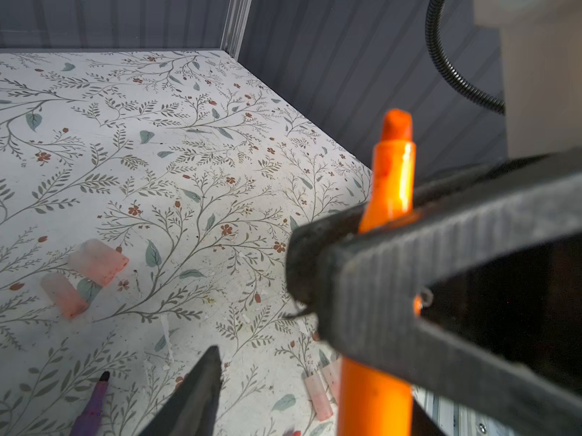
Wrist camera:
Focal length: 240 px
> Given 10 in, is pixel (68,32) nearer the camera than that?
Nope.
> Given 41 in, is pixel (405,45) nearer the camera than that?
Yep.
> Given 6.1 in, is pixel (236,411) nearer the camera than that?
Nope.
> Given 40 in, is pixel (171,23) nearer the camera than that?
Yep.
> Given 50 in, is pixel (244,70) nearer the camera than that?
Yep.
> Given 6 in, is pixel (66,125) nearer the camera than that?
Nope.
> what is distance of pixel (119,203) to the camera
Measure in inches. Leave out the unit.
11
